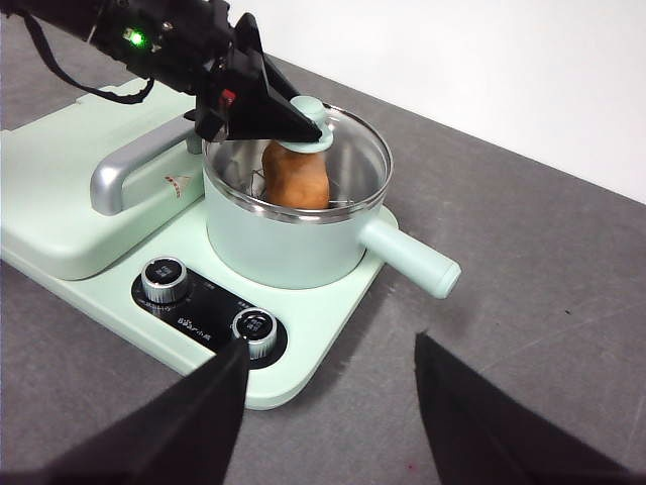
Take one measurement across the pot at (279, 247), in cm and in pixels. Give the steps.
True span ≈ 16.3 cm
Edge pixels: (328, 283), (339, 108)
Span in the image = √((339 - 328)² + (283 - 108)²) = 175 px
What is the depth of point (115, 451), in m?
0.07
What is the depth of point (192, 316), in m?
0.35
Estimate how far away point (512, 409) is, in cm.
8.3
